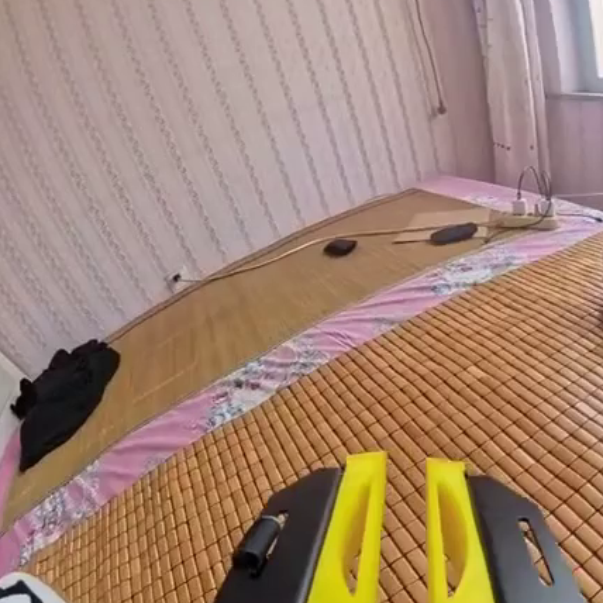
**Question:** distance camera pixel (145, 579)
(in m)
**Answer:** 0.531 m

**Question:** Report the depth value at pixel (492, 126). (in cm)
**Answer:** 184.1 cm

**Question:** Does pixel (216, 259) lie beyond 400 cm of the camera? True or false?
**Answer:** false

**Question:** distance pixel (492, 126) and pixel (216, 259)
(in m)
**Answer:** 1.454 m

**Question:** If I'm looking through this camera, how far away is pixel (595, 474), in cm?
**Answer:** 38.4 cm

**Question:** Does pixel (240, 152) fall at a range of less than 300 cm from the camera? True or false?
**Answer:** true

